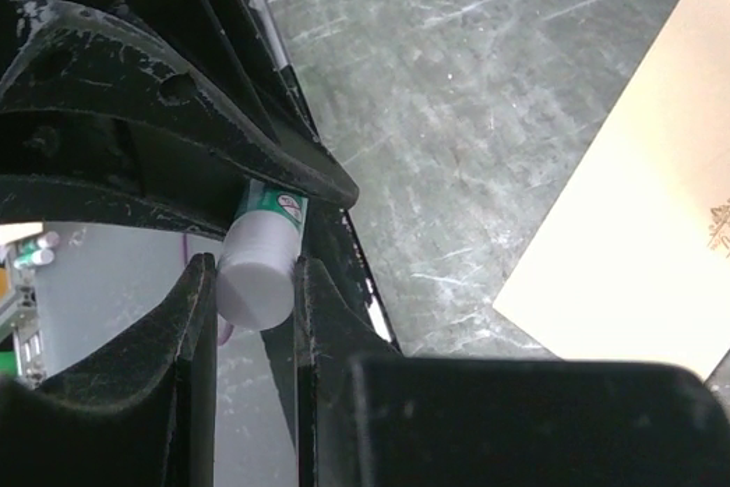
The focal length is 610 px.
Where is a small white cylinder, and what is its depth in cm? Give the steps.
Pixel: (264, 236)
Edges: (223, 251), (294, 261)
Size in the image = √((294 - 223)² + (261 - 251)²) = 72 px
Real size ≈ 1.7 cm
Distance = focal length · real size / size in the image = 610 · 1.7 / 72 = 14.4 cm
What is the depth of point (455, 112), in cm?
41.4
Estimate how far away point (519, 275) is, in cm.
36.8
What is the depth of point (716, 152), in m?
0.30
